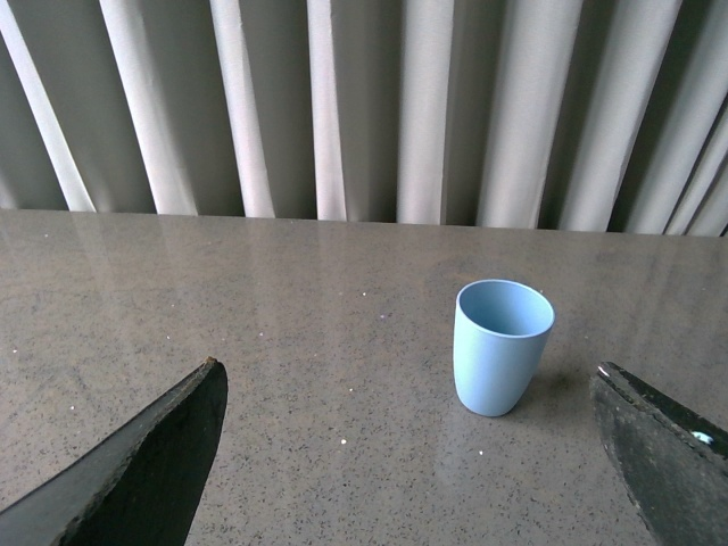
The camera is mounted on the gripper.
1. How far apart, point to point, are the surface at <457, 56> and the surface at <299, 380>? Measure in centimetres. Leave out the unit.
45.2
2. Which of the surface at <66, 256> and the surface at <321, 333> is at the front, depth-wise?
surface at <321, 333>
3. What distance separates the surface at <709, 464> from the camera? Measure in centimetres. Leave out the unit.
7.0
4. Estimate the true distance between the surface at <556, 422> and the surface at <203, 207>. Measure in centimetres. Leave out the unit.
61.1
5. At what distance from the camera does the surface at <457, 56> appear? Measure in centimetres. Leave out the unit.
58.3
